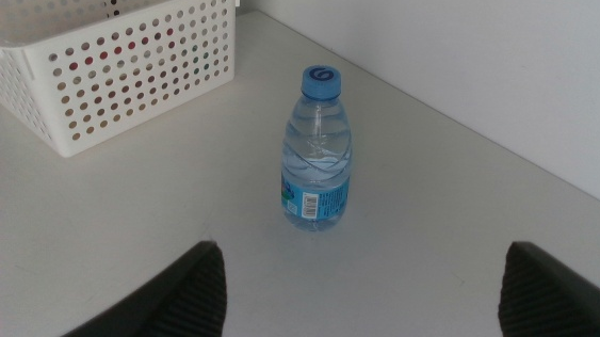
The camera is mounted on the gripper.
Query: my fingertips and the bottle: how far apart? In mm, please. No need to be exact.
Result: 289 millimetres.
